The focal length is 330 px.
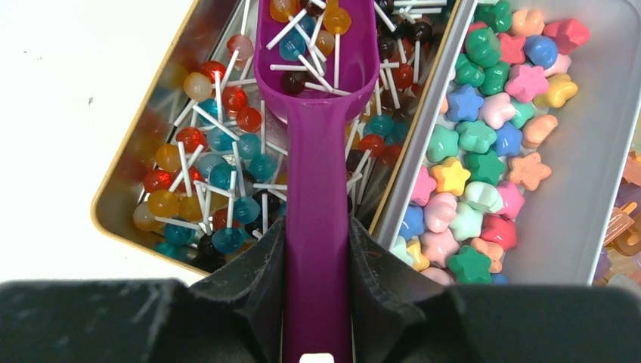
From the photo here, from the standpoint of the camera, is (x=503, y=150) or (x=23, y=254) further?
(x=503, y=150)

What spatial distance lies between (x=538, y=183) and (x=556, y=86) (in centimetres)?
6.3

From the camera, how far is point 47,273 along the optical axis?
17.0 centimetres

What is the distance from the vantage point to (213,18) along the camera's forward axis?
164 mm

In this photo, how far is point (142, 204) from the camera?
0.540ft

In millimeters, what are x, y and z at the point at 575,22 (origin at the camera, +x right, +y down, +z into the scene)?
(154, -98, 196)

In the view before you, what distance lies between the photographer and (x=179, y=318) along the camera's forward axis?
39 millimetres

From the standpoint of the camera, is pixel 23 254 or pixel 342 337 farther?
pixel 23 254

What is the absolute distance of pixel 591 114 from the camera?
0.607 feet

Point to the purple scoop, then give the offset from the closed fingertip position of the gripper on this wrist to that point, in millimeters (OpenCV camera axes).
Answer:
(316, 167), offset (-1, -24, -23)

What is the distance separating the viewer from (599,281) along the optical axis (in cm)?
19.3

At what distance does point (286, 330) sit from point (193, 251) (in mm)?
78

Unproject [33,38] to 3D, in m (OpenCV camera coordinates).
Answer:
(-0.159, -0.080, 0.179)

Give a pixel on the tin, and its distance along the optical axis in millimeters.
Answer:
(102, 215), 133 millimeters

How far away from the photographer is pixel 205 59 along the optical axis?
176mm

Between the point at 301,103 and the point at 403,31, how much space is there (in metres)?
0.095

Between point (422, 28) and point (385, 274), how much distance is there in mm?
158

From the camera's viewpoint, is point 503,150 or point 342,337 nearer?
point 342,337

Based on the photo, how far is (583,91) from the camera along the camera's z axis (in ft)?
0.647
